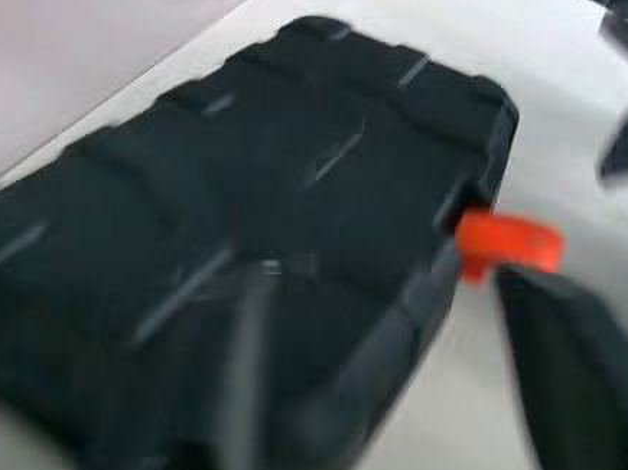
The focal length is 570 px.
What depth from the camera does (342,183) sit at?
0.673 feet

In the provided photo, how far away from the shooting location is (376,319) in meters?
0.16

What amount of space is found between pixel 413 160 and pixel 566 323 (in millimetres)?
150

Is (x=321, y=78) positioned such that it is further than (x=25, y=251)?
Yes

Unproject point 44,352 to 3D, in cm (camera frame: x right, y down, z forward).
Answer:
(-7.5, 3.3, 16.1)

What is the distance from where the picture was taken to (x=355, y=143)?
0.23m

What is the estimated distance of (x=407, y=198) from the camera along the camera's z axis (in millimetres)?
203

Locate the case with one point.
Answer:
(240, 192)

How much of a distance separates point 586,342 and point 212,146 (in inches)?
6.65

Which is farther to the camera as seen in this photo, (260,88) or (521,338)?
(260,88)

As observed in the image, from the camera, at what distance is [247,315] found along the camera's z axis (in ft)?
0.27

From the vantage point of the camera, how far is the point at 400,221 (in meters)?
0.19

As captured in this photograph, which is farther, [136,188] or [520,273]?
[136,188]

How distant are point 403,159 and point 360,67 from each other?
0.07 meters

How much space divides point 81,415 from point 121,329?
30 mm

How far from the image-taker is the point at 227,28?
1.259 feet

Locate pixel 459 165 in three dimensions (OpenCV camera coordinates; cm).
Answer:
(5.8, -2.8, 22.3)

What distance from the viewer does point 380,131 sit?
9.16 inches
